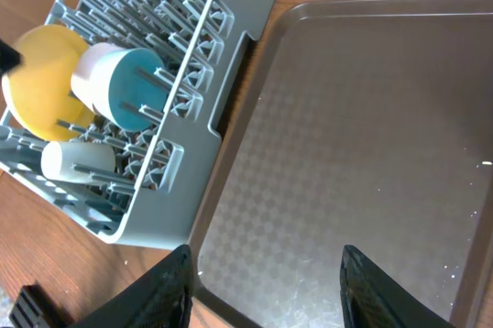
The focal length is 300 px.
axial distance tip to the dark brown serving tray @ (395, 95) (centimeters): 24
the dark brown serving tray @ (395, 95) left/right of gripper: right
